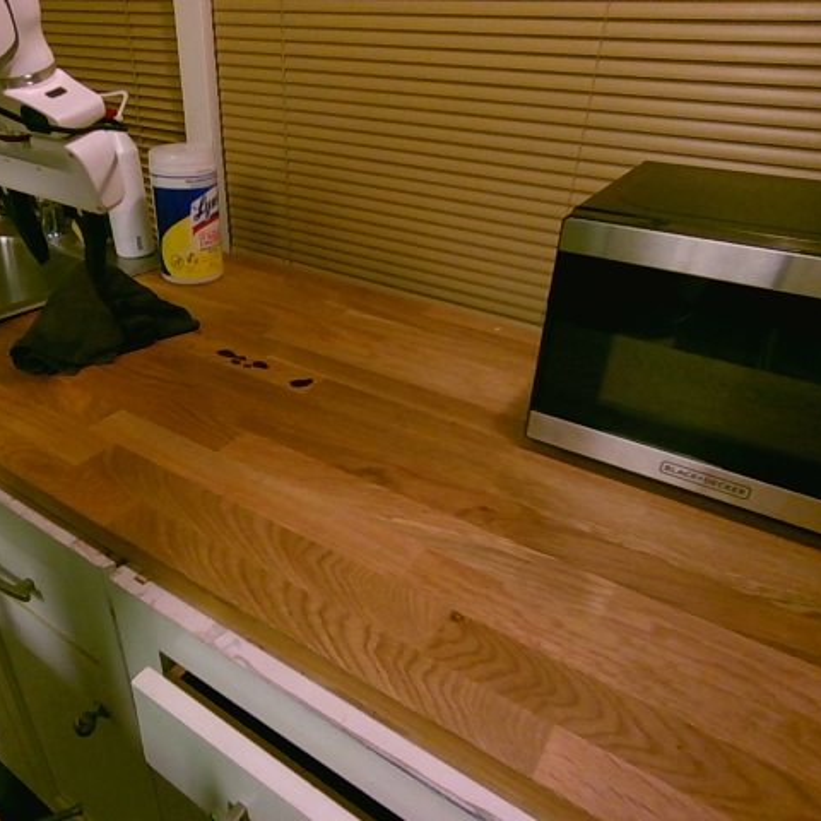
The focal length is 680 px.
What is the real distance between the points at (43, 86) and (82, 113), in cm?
4.4
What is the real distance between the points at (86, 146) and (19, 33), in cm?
10.2
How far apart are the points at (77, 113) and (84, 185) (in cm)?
6.6
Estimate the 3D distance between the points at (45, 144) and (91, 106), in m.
0.058
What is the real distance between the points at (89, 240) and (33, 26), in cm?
20.2
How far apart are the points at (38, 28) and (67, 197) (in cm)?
15.0
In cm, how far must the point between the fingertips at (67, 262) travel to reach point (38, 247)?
4.1
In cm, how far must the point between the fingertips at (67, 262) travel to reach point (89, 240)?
7.4
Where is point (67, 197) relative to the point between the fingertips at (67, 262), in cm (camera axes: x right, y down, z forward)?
3.7, -4.4, -9.9
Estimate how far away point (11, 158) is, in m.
0.693
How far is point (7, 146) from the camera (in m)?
0.688
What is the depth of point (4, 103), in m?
0.618
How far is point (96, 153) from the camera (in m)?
0.648
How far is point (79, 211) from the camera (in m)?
0.703
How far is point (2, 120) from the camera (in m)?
0.631
